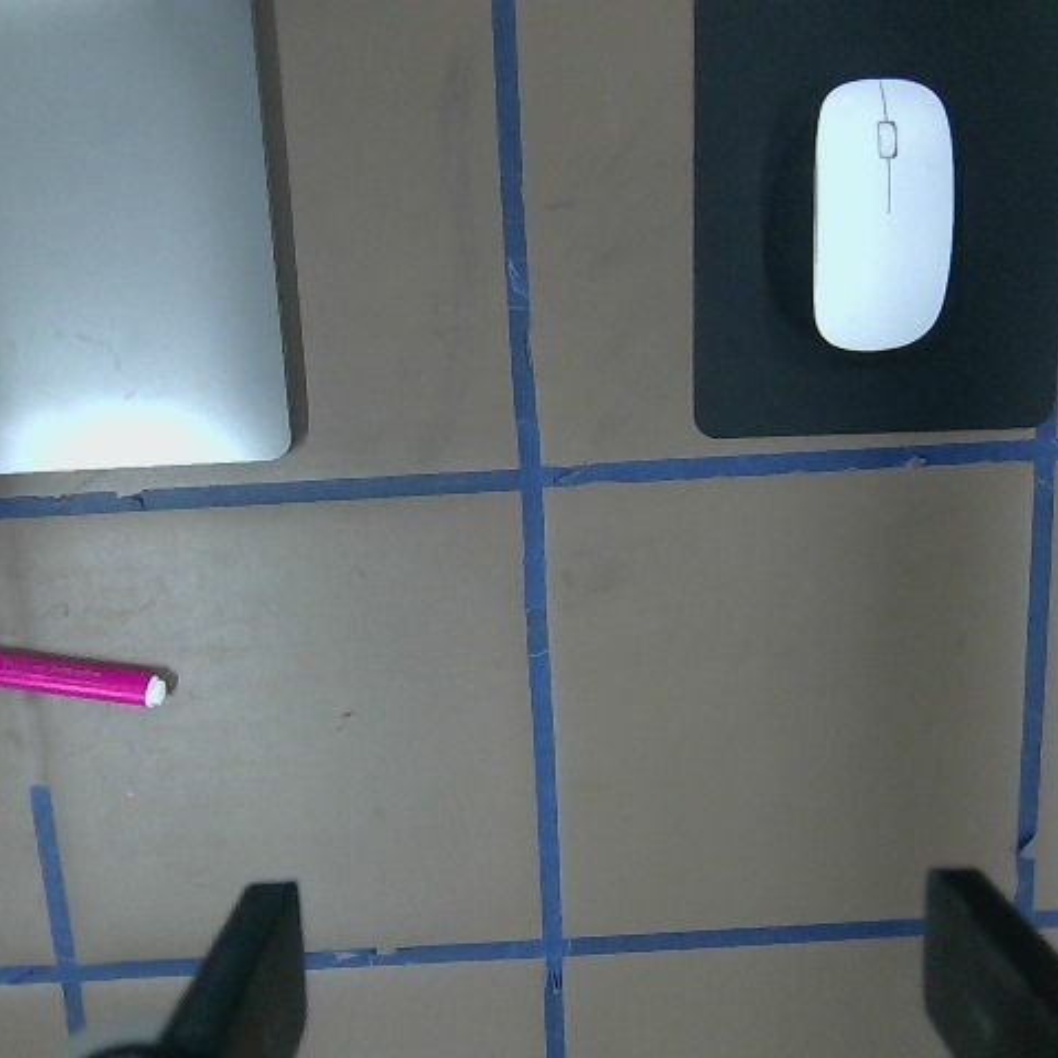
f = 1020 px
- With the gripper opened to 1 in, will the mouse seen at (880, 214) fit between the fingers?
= nope
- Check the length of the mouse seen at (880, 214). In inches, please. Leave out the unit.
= 4
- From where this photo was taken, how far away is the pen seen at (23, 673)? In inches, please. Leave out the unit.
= 18
